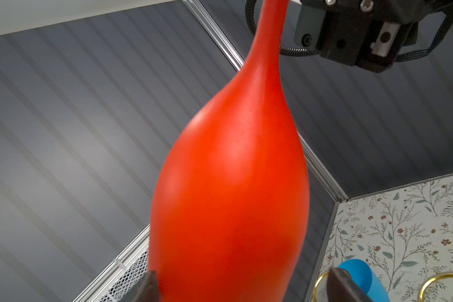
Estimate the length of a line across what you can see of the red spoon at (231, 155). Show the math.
Actual size ≈ 5.5 cm
Edges: (170, 152), (305, 159)
Size in the image = √((305 - 170)² + (159 - 152)²) = 135 px
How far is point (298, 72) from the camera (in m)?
0.742
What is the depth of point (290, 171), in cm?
8.3
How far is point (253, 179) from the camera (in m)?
0.077
